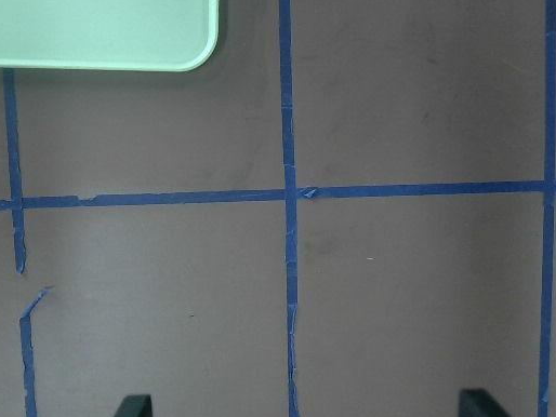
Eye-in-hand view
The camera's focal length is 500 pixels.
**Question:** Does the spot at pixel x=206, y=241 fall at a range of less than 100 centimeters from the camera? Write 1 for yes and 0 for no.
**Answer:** 1

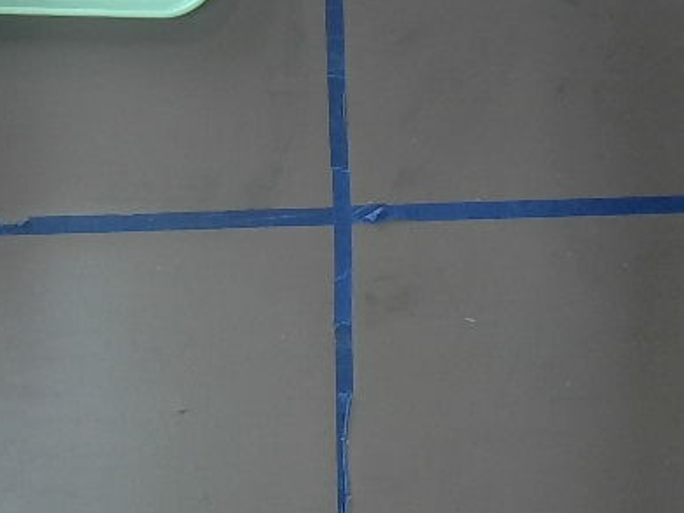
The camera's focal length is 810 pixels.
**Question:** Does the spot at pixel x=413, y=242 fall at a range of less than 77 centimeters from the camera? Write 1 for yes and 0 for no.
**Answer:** 1

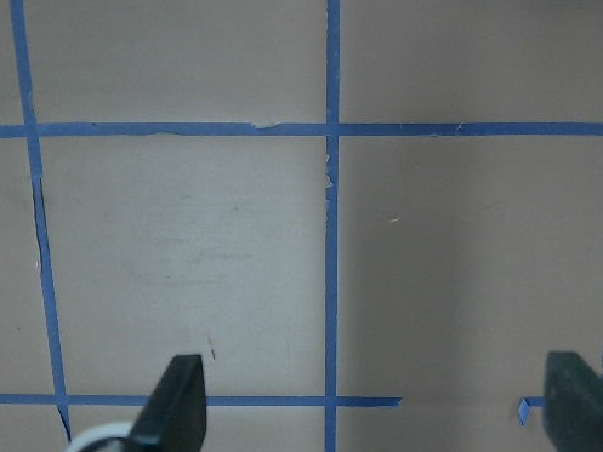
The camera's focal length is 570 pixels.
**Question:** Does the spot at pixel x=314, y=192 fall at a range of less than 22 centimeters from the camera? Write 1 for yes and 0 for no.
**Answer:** 0

